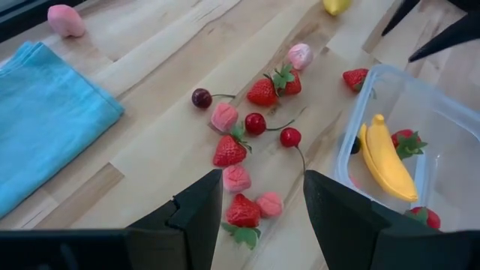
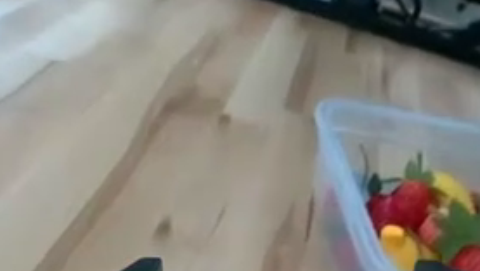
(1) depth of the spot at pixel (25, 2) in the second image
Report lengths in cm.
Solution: 47.6 cm from the camera.
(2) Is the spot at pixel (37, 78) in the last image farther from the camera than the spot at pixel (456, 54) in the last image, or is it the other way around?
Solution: The spot at pixel (456, 54) in the last image is the more distant one.
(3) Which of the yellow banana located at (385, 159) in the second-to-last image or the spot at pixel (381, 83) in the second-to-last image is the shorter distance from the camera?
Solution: The yellow banana located at (385, 159) in the second-to-last image, it seems.
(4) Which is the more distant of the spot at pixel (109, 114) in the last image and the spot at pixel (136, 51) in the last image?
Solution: the spot at pixel (136, 51) in the last image
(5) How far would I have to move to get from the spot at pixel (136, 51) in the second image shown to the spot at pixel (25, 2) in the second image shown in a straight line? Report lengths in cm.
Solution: They're about 10.9 cm apart.
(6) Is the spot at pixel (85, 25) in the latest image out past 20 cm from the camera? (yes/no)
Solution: Yes.
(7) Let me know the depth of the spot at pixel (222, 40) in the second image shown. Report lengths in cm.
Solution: 49.6 cm or so.
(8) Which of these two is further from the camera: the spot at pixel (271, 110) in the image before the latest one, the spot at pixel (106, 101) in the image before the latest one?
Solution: It would be the spot at pixel (271, 110) in the image before the latest one.
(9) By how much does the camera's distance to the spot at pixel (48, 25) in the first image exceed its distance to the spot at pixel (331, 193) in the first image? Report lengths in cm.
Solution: I'd say 20.5 cm.
